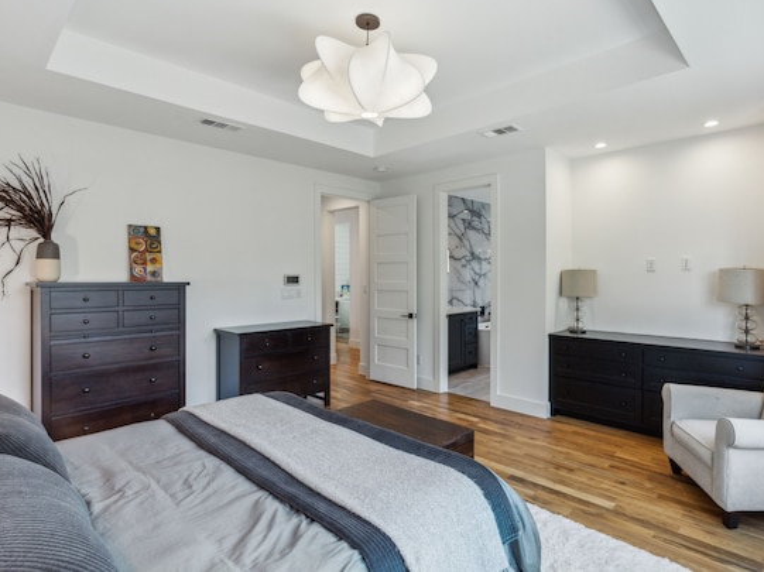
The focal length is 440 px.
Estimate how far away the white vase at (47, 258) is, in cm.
289.4
